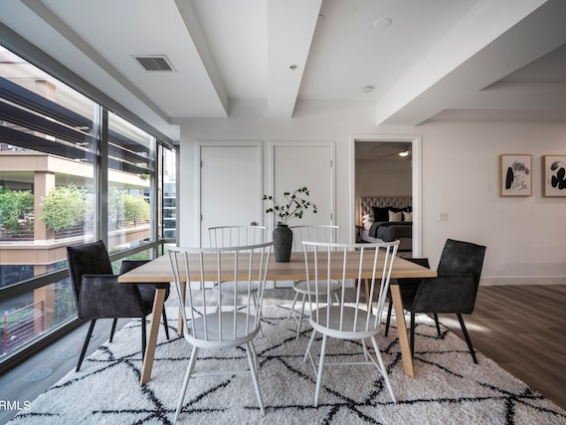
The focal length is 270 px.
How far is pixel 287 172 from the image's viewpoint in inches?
152

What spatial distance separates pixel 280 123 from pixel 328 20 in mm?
1775

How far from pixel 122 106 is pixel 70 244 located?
1.73m

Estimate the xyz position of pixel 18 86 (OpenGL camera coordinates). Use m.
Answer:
(-1.98, 0.94, -2.00)

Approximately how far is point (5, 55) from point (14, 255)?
4.67ft

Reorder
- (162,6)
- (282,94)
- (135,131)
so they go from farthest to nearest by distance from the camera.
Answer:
(135,131), (282,94), (162,6)

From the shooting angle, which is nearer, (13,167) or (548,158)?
(13,167)

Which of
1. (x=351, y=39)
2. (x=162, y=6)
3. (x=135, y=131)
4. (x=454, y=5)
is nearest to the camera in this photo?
(x=162, y=6)

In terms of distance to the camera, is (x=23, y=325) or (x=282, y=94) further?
(x=282, y=94)

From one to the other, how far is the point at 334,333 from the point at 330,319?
15 cm

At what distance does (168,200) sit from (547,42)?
5071 millimetres

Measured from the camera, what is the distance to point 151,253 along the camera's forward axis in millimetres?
4478

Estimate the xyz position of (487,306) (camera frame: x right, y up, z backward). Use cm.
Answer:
(234, -107, -317)

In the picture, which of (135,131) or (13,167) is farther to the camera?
(135,131)

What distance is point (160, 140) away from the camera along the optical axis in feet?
15.1

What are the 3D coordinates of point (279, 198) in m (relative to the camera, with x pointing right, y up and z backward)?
(-0.06, 0.20, -3.83)

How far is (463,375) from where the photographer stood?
1.83 meters

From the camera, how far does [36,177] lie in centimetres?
215

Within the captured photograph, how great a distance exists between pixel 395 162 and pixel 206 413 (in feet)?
25.1

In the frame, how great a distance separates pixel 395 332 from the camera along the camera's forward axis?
2448mm

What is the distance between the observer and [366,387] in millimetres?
1690

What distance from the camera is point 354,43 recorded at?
246cm

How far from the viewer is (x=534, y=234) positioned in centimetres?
406
